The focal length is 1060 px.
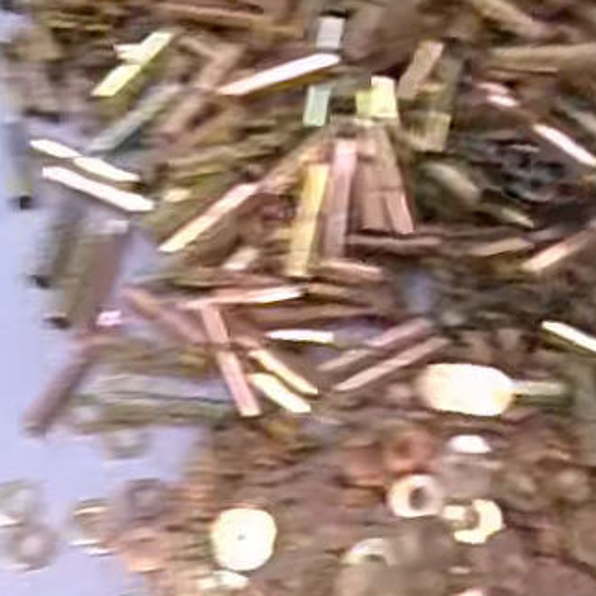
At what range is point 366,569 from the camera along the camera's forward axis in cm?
34.0

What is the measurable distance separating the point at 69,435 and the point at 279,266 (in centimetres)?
10.0

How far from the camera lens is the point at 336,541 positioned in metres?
0.35

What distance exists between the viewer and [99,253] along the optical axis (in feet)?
1.35

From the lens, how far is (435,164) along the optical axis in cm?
40.9

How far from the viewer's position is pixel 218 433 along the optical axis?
0.37m

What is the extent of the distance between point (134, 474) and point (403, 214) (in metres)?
0.14

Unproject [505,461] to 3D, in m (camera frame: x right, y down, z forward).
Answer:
(0.070, 0.056, 0.362)

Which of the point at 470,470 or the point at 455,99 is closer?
the point at 470,470

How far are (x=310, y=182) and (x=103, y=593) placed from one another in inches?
6.54

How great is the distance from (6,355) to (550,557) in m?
0.20

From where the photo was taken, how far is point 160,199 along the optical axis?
430mm

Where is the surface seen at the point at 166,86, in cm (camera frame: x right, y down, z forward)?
(-5.4, -8.6, 44.0)

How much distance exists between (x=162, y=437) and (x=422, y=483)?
0.09 metres

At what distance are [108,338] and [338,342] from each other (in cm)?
8.5

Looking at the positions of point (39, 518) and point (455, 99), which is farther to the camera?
point (455, 99)

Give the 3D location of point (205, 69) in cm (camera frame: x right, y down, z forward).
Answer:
(-3.8, -9.2, 43.7)

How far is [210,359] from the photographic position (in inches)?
14.98

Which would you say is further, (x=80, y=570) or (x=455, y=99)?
(x=455, y=99)

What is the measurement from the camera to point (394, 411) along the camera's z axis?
1.236 ft

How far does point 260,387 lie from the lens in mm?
381
